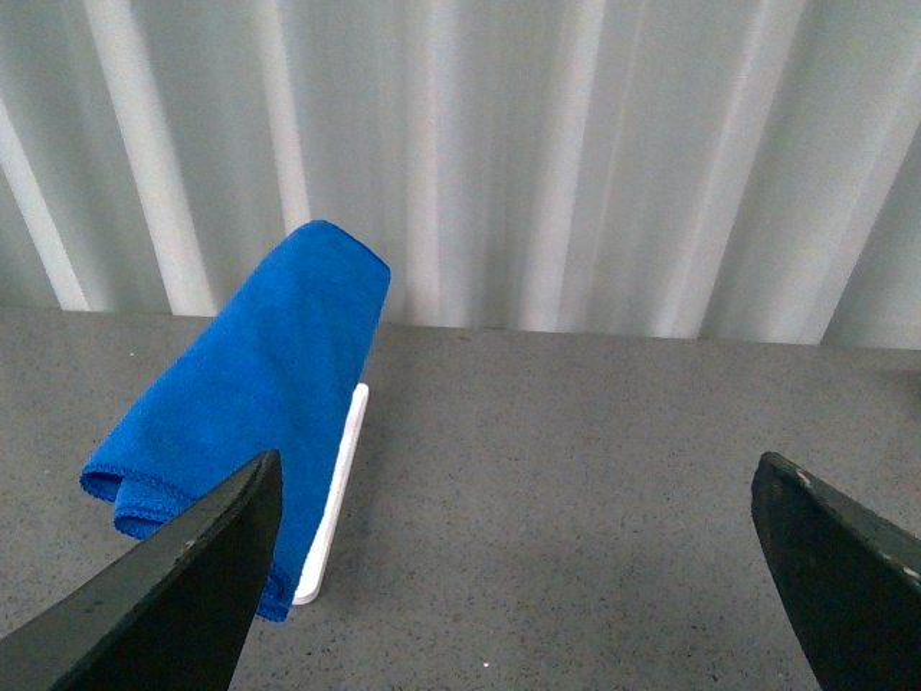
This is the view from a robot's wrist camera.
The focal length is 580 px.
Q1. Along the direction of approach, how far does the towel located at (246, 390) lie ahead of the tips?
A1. 19.8 centimeters

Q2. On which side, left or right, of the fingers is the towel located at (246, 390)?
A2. left

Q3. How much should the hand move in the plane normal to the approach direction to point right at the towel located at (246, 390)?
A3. left: 13.1 centimeters and down: 11.4 centimeters

